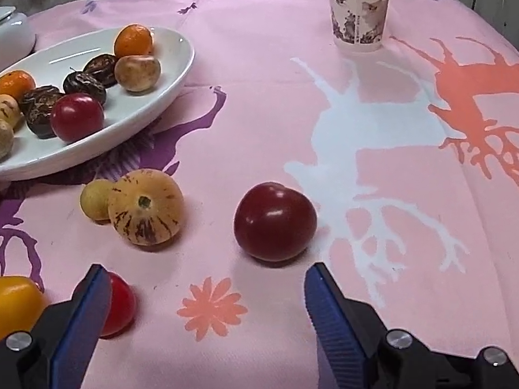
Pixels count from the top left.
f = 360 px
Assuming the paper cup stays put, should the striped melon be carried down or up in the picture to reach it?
up
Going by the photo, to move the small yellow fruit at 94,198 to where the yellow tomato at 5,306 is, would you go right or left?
left
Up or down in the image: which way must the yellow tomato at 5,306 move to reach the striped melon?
up
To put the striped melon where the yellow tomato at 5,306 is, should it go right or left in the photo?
left
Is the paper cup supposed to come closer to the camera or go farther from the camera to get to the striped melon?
closer
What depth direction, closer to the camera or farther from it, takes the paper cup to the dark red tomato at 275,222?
closer
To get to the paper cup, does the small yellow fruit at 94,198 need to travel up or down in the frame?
up
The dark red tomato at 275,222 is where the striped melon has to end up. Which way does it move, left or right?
right
